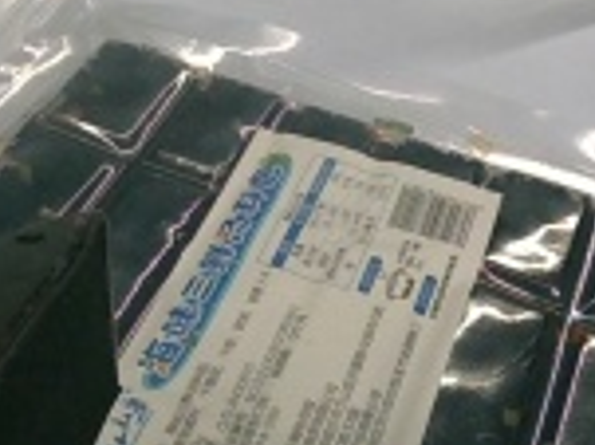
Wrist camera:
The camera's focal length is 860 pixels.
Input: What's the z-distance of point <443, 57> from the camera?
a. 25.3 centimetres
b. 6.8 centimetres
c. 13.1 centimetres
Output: a
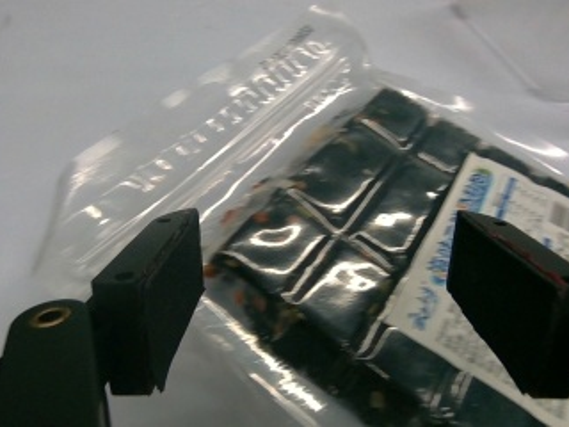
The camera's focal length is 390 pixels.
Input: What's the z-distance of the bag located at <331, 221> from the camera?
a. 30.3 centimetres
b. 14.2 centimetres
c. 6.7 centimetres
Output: b
